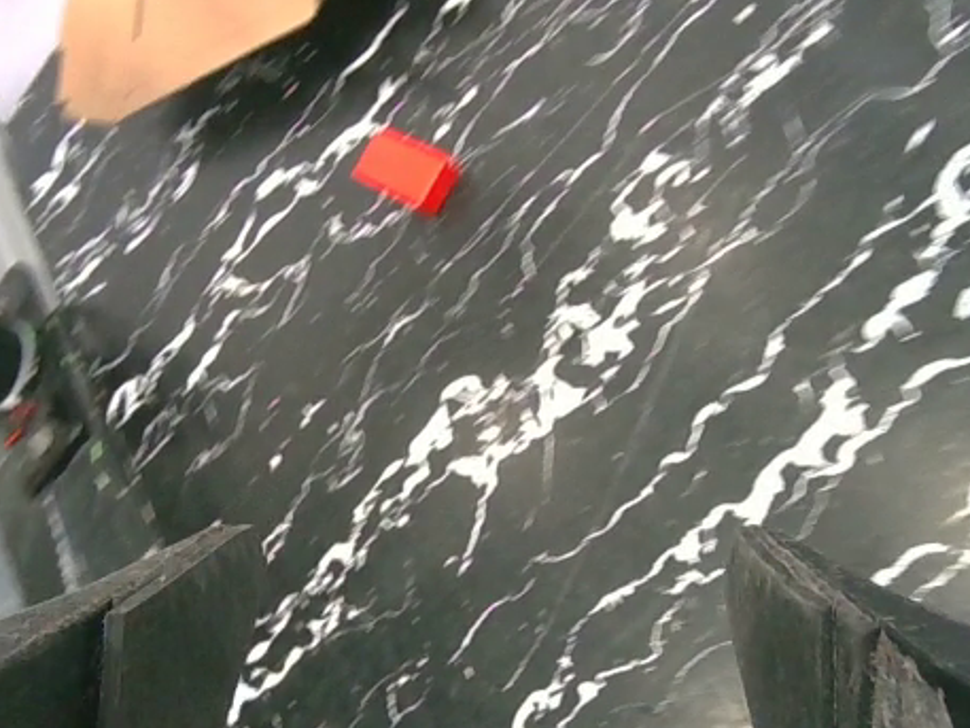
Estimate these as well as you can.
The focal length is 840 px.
What's the depth to the small red block in centimetres? Digits only. 43.0
From this vantage point, how far off is the shallow brown cardboard paper box in centimetres? Digits only. 54.3
To grasp the small red block, what opening width is needed in centimetres? Digits only. 3.2
